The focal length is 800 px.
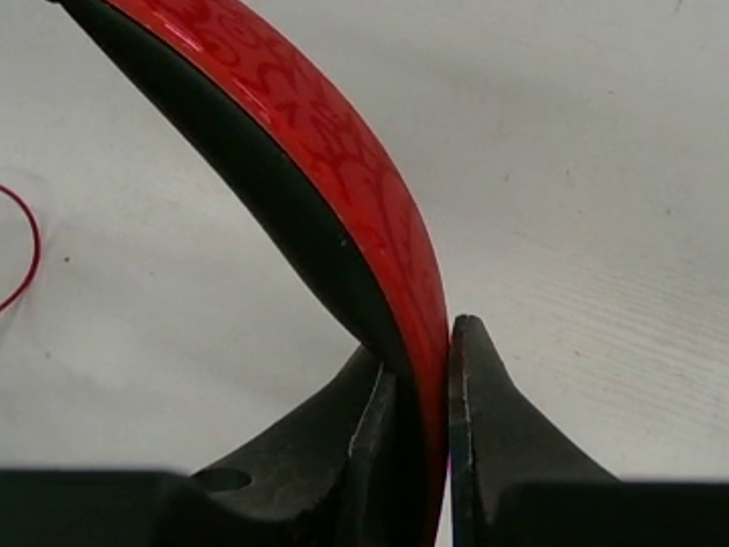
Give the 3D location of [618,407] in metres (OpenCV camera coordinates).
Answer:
(0.119, 0.063, 0.362)

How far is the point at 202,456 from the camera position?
1.383ft

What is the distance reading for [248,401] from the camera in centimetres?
42.0

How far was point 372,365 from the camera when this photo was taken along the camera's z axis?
124 millimetres

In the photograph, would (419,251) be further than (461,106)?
No

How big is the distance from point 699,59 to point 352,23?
0.189 m

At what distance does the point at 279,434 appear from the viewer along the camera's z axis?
99 millimetres

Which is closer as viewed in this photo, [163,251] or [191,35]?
[191,35]

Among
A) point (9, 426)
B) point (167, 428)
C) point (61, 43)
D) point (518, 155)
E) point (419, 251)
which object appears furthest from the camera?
point (61, 43)

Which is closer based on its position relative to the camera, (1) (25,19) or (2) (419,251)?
(2) (419,251)

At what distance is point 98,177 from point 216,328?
0.389 ft

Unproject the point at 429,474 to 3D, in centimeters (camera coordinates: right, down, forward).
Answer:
(1.0, 3.0, 11.9)

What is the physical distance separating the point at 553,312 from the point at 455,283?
0.051m

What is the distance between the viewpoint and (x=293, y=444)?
0.094m

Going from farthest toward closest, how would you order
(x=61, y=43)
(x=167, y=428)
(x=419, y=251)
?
(x=61, y=43) → (x=167, y=428) → (x=419, y=251)

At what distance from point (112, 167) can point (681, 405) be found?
33.4cm

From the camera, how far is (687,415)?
1.155 ft

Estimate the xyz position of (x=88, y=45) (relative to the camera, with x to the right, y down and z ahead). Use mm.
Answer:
(-164, -137, 494)

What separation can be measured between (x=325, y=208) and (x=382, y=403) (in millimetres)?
28

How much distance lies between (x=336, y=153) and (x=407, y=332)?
26mm

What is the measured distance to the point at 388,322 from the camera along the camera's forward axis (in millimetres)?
110

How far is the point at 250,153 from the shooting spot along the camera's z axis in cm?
10.5

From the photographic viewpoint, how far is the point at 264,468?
8.6 centimetres
